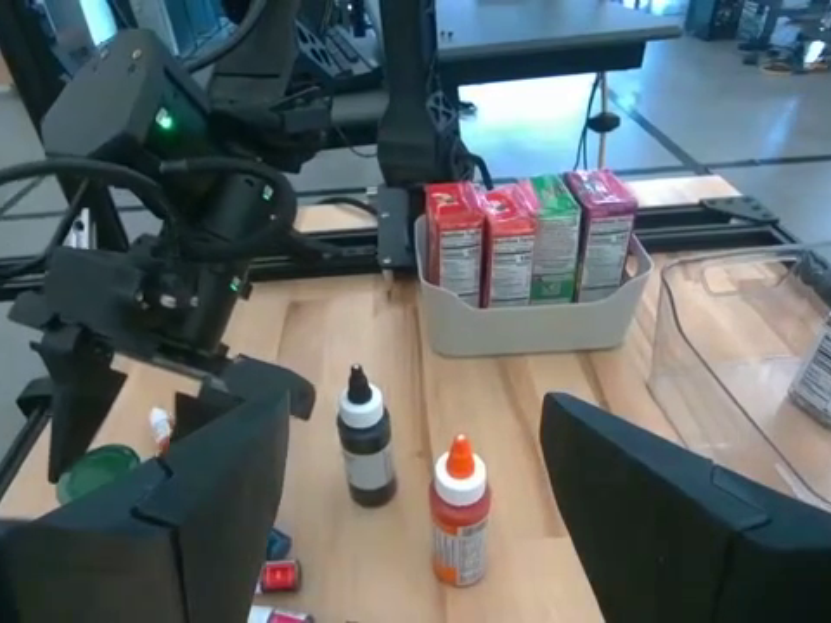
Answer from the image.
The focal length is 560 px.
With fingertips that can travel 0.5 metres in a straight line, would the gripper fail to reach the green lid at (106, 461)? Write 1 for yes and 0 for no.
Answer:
0
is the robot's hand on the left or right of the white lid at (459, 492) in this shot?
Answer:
left
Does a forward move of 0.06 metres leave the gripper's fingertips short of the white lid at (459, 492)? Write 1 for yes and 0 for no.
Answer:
1
